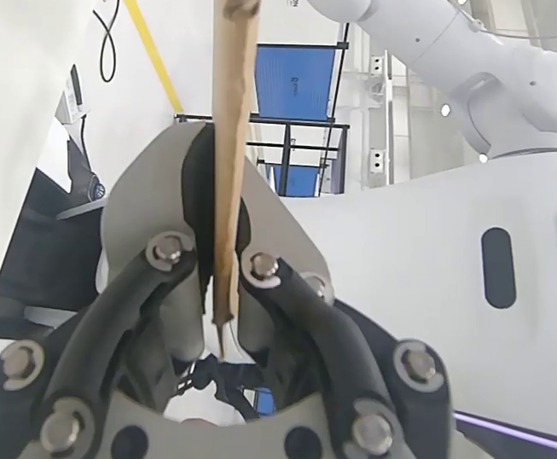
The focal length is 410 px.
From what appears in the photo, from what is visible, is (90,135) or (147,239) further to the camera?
(90,135)

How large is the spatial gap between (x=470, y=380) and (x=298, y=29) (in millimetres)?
4026

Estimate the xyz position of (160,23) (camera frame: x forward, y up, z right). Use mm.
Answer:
(2052, 1129, -641)

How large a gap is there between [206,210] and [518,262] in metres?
0.342

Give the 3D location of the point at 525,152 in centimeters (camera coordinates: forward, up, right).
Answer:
(48.4, 8.7, 27.8)

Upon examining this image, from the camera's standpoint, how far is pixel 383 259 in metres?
0.423

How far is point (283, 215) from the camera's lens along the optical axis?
107 millimetres

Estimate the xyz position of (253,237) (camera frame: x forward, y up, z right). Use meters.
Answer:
(0.099, -0.002, -0.006)

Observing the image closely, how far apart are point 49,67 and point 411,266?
1.374 feet

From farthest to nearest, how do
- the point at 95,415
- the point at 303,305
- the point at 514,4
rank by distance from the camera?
the point at 514,4
the point at 303,305
the point at 95,415

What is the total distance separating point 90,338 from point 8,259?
0.825 meters

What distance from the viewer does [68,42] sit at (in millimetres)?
407

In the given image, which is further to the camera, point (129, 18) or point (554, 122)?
point (129, 18)

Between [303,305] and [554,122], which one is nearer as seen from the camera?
[303,305]

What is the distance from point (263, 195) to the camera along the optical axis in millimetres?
111

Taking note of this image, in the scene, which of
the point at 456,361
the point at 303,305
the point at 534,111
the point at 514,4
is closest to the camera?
the point at 303,305

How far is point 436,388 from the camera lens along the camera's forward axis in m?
0.077

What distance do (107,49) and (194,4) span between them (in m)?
1.247

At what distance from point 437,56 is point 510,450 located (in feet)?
1.332

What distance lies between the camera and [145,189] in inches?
4.19

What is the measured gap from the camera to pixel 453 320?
38.8 centimetres

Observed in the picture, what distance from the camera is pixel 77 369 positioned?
0.067m

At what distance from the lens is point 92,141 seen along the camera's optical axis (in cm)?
156.6
